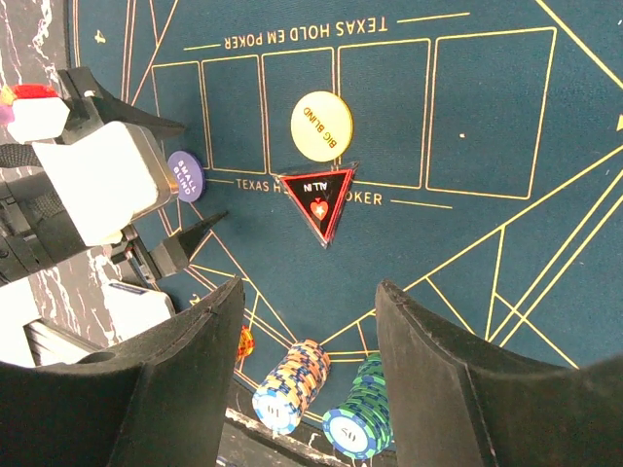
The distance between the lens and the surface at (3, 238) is 21.6 cm.
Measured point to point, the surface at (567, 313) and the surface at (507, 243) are 5.4 cm apart.
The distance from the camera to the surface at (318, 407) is 36.0 cm.
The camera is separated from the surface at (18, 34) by 44.1 cm.
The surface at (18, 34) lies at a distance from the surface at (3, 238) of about 36.7 cm.
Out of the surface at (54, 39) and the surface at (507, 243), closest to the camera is the surface at (507, 243).
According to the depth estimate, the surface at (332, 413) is 25.6 cm from the camera.
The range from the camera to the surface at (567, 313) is 22.5 cm.
